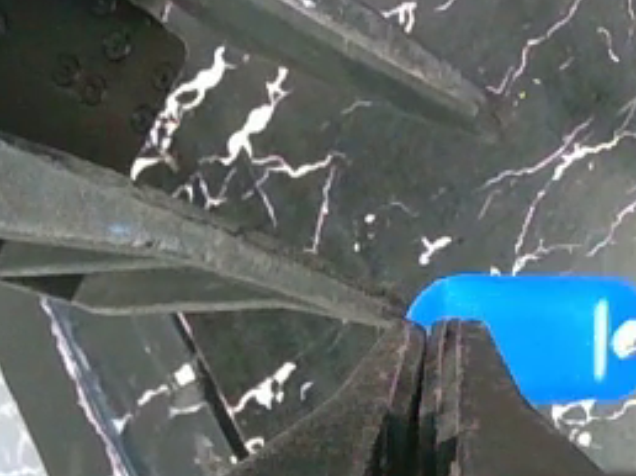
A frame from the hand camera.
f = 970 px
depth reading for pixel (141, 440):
48.2 cm.
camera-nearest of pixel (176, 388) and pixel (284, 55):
Pixel (284, 55).
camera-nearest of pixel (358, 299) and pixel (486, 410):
Pixel (486, 410).
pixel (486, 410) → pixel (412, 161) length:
27.9 cm.
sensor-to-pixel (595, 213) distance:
33.0 cm.
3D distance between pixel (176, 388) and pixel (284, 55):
30.0 cm.
